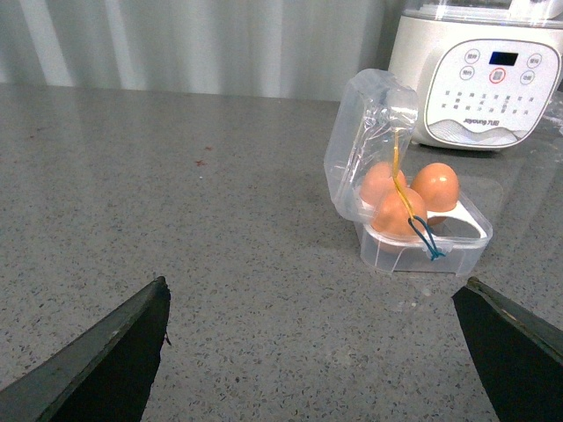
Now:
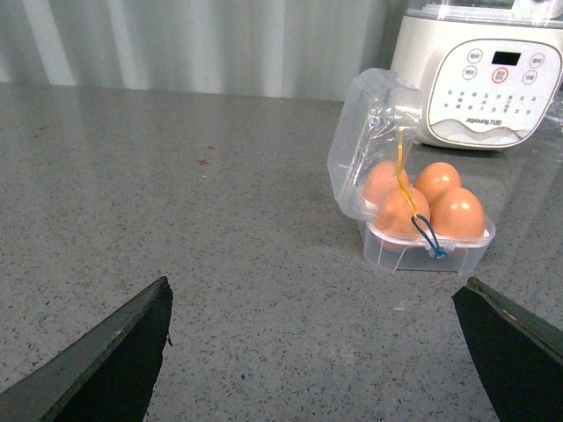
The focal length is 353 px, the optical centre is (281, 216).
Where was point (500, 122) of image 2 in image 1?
[497, 122]
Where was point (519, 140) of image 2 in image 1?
[517, 140]
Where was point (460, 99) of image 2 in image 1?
[458, 100]
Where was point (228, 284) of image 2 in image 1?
[223, 286]
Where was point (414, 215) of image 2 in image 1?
[411, 217]
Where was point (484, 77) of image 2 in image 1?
[481, 78]
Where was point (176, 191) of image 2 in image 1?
[172, 192]
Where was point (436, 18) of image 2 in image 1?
[433, 18]
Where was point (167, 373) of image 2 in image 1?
[161, 376]
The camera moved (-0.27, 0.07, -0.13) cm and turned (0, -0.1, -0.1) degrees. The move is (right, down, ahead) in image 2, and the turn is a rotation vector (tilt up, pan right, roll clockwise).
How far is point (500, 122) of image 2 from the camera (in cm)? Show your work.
In image 1: (497, 122)
Lens distortion: small
With the camera's turn undone = (497, 122) rotated by (0, 0.1, 0.1) degrees = (498, 122)
Shift in x = 498 - 500 = -2 px, too small to triangulate
Depth ≈ 45.5 cm
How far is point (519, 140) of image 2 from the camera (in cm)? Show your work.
In image 1: (517, 140)
Lens distortion: small
With the camera's turn undone = (517, 140) rotated by (0, 0.1, 0.1) degrees = (518, 140)
Shift in x = 518 - 519 = -1 px, too small to triangulate
Depth ≈ 46.7 cm
